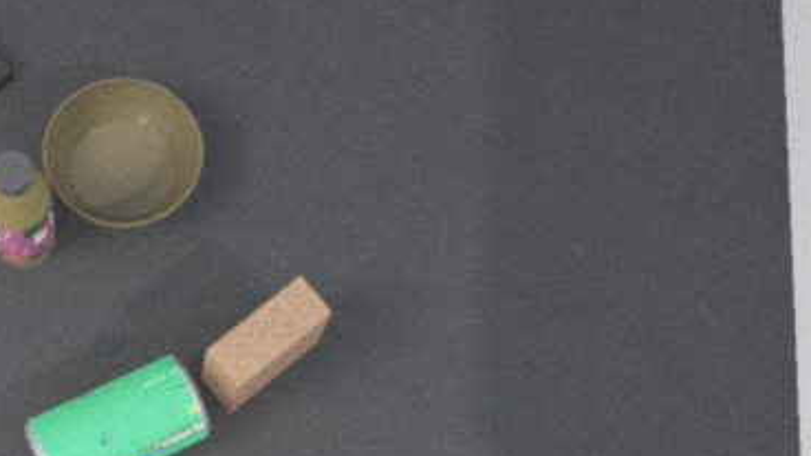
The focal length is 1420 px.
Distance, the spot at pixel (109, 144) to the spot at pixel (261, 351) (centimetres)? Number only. 24.0
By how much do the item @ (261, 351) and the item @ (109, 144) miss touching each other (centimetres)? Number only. 11.0
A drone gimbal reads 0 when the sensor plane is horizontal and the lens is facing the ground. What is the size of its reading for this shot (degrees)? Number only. 22
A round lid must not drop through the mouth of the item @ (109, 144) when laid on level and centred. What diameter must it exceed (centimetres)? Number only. 12.1
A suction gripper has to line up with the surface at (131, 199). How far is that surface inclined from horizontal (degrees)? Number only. 0
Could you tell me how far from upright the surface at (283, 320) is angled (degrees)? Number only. 90
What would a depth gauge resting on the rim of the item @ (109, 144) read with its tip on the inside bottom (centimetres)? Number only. 3.9
